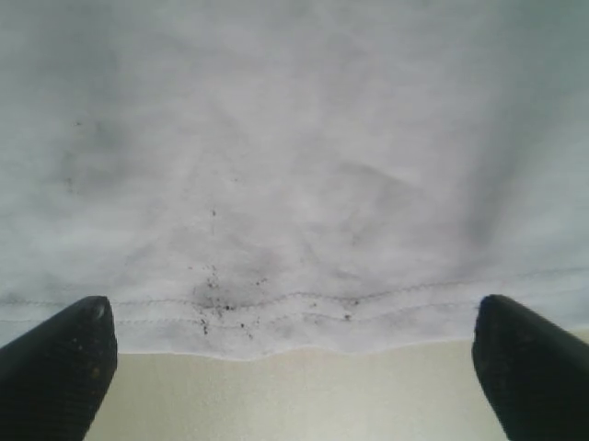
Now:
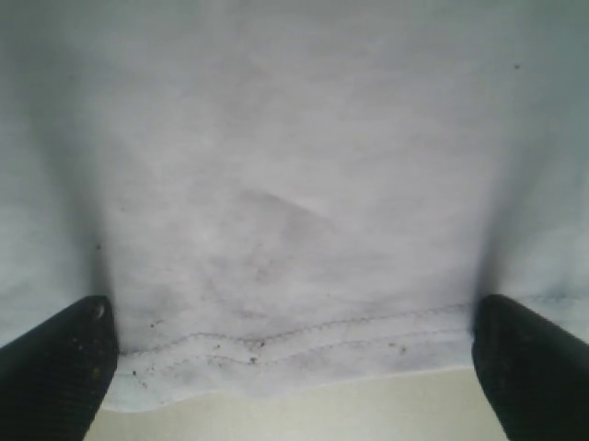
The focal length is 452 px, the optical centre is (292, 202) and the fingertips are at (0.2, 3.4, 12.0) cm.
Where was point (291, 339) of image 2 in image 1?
[382, 299]
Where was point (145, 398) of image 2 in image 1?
[251, 348]
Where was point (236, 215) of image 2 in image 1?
[334, 185]
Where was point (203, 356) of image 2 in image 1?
[300, 313]
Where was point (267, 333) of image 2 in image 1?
[360, 294]
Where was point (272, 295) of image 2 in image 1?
[366, 259]
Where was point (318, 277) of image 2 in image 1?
[408, 243]
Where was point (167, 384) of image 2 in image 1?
[270, 336]
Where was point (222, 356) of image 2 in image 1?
[317, 314]
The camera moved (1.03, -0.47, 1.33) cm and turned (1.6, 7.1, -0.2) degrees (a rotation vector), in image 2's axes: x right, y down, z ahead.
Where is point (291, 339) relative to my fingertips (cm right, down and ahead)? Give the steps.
Match in image 1: (382, 299)
Lens distortion: small
Corrected for the turn = (382, 299) rotated by (-1.6, -7.1, 0.2) degrees = (325, 311)
Shift in x = 325 - 291 = 34 px
Pixels from centre = 325 - 292 = 33 px
Depth = (focal length * move right - pixels from centre * move ahead) / shift = (452 * 1.03 - 33 * 1.33) / 34 = (465.56 - 43.89) / 34 = 421.67 / 34 = 12.4 cm
Right of the camera = (x - centre x) * depth / focal length = (291 - 292) * 12.4 / 452 = 0.0 cm
Down from the camera = (y - centre y) * depth / focal length = (339 - 202) * 12.4 / 452 = 3.8 cm
From the fingertips = (right, down, depth) - fingertips = (0.0, 3.8, 12.4) - (0.2, 3.4, 12.0) = (-0.2, 0.4, 0.4) cm
Is that point where the fingertips would close? yes
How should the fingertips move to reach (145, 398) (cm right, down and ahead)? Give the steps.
Match in image 1: (251, 348)
Lens distortion: small
Corrected for the turn = (251, 348) rotated by (-1.6, -7.1, 0.2) degrees = (192, 365)
Shift in x = 192 - 145 = 47 px
Pixels from centre = 192 - 292 = -100 px
Depth = (focal length * move right - pixels from centre * move ahead) / shift = (452 * 1.03 - (-100) * 1.33) / 47 = (465.56 - (-133)) / 47 = 598.56 / 47 = 12.7 cm
Right of the camera = (x - centre x) * depth / focal length = (145 - 292) * 12.7 / 452 = -4.1 cm
Down from the camera = (y - centre y) * depth / focal length = (398 - 202) * 12.7 / 452 = 5.5 cm
From the fingertips = (right, down, depth) - fingertips = (-4.1, 5.5, 12.7) - (0.2, 3.4, 12.0) = (-4.3, 2.1, 0.7) cm
Is that point where the fingertips would close? no
